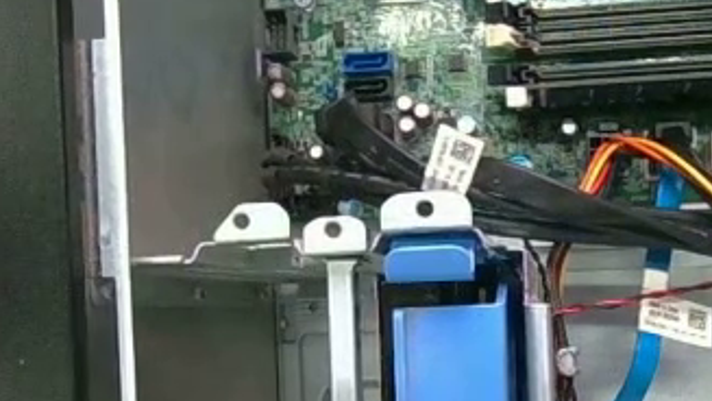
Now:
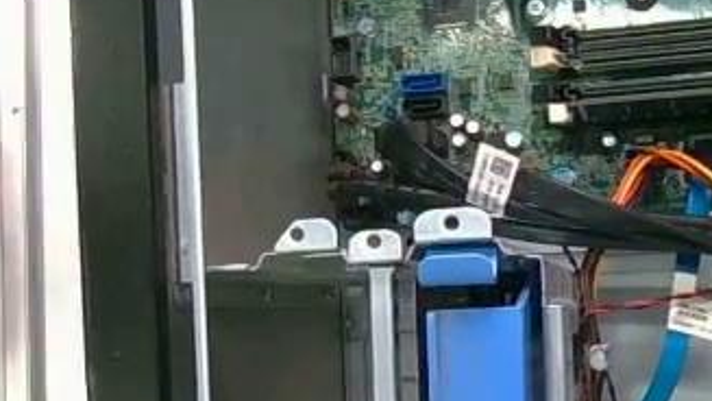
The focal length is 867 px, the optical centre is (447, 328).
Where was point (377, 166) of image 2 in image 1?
[317, 152]
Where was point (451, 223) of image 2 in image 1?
[425, 209]
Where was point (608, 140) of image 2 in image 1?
[568, 127]
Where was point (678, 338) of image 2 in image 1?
[650, 340]
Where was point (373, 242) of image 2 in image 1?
[331, 232]
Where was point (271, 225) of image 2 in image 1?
[200, 215]
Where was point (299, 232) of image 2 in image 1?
[243, 218]
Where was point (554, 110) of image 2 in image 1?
[511, 93]
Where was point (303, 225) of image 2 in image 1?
[249, 211]
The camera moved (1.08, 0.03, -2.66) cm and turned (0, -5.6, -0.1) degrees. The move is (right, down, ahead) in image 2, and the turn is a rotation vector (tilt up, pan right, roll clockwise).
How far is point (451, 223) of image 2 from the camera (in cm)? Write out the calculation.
In image 1: (425, 209)
Lens distortion: small
Corrected for the turn = (425, 209) rotated by (0, 5.6, 0.1) degrees = (510, 209)
Shift in x = 510 - 451 = 59 px
Pixels from centre = 510 - 447 = 63 px
Depth = (focal length · move right - pixels from centre · move ahead) / shift = (867 · 1.08 - 63 · (-2.66)) / 59 = (936.36 - (-167.58)) / 59 = 1103.94 / 59 = 18.7 cm
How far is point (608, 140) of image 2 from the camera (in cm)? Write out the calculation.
In image 1: (568, 127)
Lens distortion: small
Corrected for the turn = (568, 127) rotated by (0, 5.6, 0.1) degrees = (656, 124)
Shift in x = 656 - 608 = 48 px
Pixels from centre = 656 - 447 = 209 px
Depth = (focal length · move right - pixels from centre · move ahead) / shift = (867 · 1.08 - 209 · (-2.66)) / 48 = (936.36 - (-555.94)) / 48 = 1492.3 / 48 = 31.1 cm
